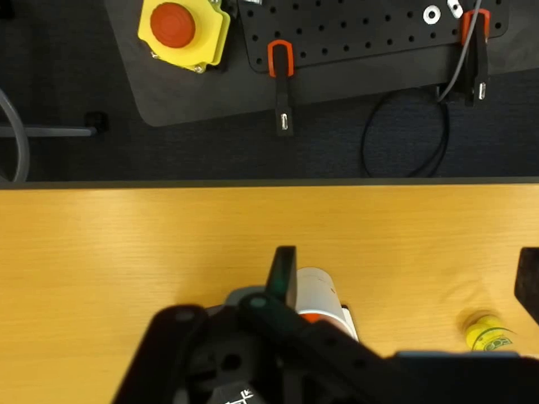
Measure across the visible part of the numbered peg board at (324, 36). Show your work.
Real span: about 25.1 cm
Opposite edges: (244, 36), (460, 36)
Span in pixels = 460 - 244 = 216 px
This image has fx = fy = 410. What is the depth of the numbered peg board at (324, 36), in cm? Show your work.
Depth = focal length * real span / span in pixels = 410 * 25.1 / 216 = 47.6 cm
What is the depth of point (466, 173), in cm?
156.0
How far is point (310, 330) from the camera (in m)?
0.095
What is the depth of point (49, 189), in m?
0.455
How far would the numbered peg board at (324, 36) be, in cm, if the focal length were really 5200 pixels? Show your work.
Depth = focal length * real span / span in pixels = 5200 * 25.1 / 216 = 604.3 cm
